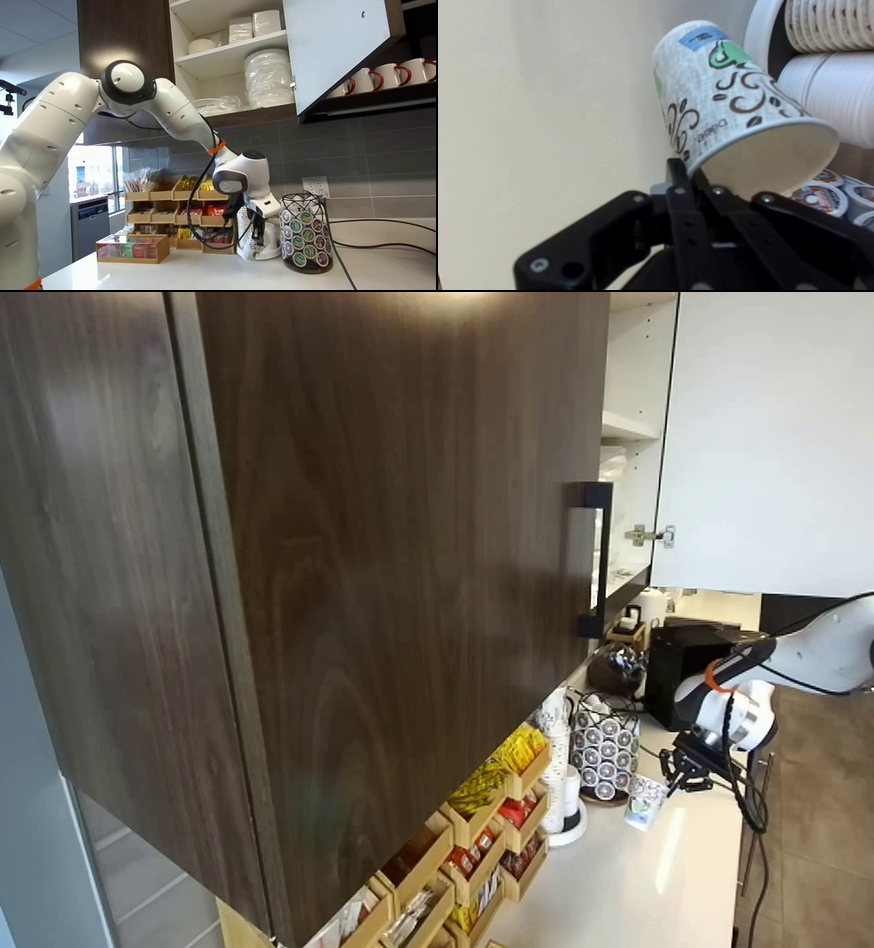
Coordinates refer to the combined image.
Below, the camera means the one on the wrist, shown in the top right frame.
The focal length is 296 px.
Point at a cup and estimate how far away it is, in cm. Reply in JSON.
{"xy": [710, 89], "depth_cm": 15.6}
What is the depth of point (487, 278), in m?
0.29
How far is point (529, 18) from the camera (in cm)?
25.4
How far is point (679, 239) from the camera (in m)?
0.09
